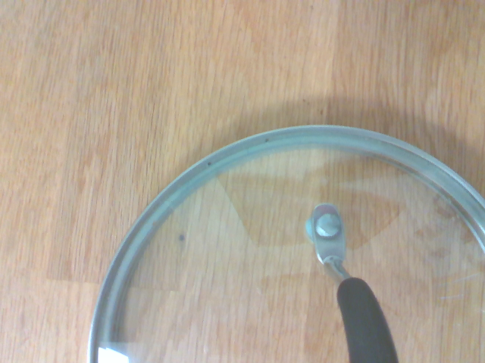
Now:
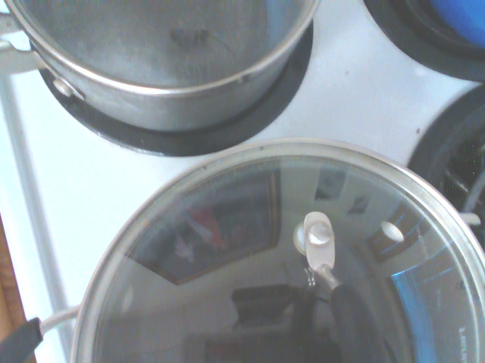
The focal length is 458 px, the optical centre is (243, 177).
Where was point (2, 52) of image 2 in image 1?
out of view
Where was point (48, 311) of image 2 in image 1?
out of view
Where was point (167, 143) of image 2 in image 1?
out of view
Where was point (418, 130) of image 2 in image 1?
out of view
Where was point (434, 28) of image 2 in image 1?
out of view
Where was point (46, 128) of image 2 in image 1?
out of view
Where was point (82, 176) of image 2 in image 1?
out of view
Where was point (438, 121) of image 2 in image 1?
out of view
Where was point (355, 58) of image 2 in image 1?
out of view
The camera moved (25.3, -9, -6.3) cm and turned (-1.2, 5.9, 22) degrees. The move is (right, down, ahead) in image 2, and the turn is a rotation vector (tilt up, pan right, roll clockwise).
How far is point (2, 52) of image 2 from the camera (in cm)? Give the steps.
In image 1: out of view, so can't triangulate
Depth ≈ 25.0 cm
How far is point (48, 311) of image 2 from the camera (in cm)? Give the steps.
In image 1: out of view, so can't triangulate
Depth ≈ 27.4 cm
